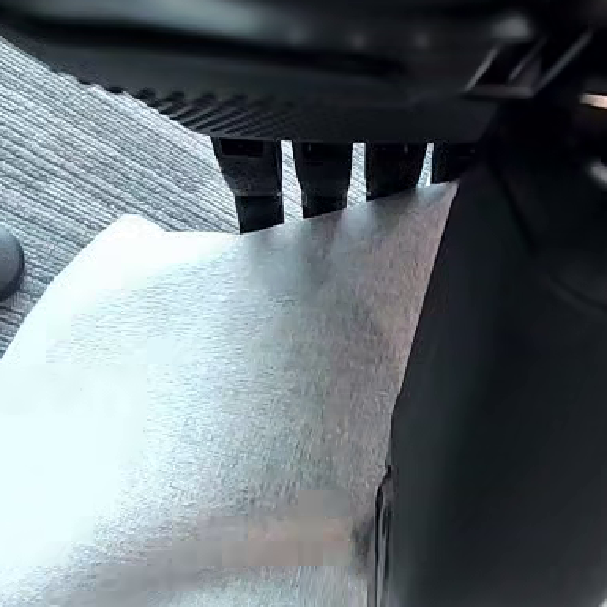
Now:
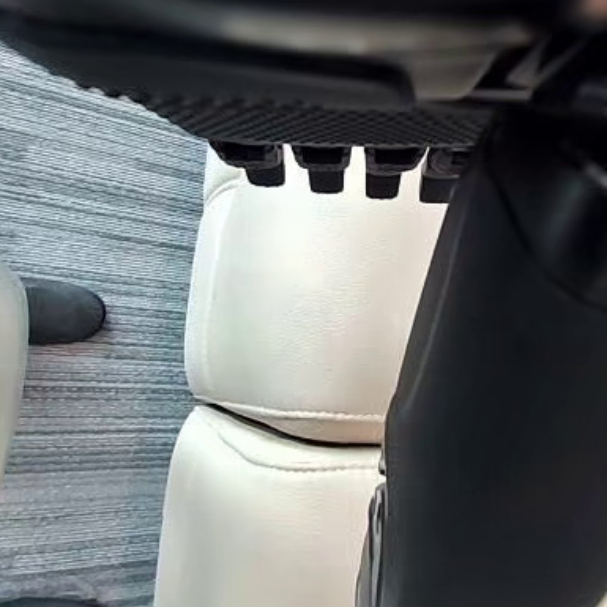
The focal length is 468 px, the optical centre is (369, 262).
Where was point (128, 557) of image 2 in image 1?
out of view
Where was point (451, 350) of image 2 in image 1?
on the gripper
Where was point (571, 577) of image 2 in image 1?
on the gripper
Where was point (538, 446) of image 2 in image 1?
on the gripper
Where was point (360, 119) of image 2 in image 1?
on the gripper
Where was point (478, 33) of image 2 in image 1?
on the gripper
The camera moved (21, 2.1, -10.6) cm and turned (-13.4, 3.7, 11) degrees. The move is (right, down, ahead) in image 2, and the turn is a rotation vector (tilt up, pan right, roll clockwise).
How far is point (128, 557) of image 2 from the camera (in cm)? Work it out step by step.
Match in image 1: out of view, so can't triangulate
Estimated depth: about 53.5 cm
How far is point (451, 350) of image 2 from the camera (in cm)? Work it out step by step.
Match in image 1: it moves with the camera, so can't triangulate
Estimated depth: about 6.0 cm
